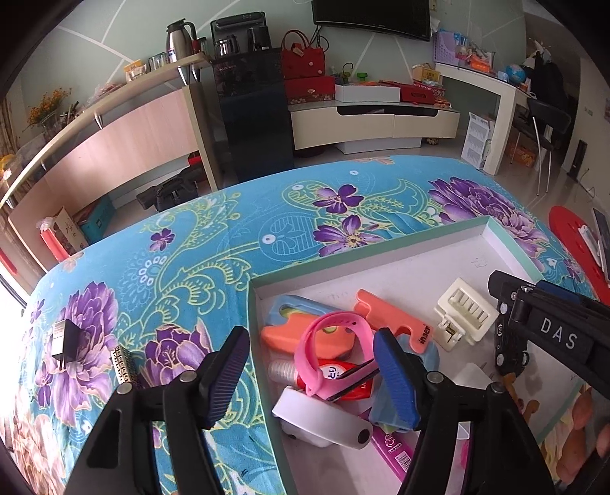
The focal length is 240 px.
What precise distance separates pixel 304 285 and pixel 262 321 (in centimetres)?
5.2

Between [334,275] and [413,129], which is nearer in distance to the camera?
[334,275]

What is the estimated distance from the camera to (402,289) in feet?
0.674

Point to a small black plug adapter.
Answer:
[63, 339]

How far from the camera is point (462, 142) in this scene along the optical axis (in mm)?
1492

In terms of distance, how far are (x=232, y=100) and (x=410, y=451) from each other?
124.5cm

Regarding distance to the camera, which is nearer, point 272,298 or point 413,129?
point 272,298

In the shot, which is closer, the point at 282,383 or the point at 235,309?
the point at 282,383

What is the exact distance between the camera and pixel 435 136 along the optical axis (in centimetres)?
134.1

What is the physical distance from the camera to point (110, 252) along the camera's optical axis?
0.277 metres

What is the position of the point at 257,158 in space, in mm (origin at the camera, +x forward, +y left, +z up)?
(1113, 272, 580)

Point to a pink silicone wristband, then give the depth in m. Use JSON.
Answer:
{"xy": [328, 343], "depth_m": 0.160}

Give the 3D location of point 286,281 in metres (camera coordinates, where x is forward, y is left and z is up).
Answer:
(0.205, 0.020, -0.011)

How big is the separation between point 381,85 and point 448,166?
1.183 meters

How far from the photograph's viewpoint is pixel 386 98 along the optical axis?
109.9 centimetres

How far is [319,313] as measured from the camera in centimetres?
17.9

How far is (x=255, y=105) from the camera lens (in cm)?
90.1

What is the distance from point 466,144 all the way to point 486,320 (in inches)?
71.06

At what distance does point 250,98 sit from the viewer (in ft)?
2.841
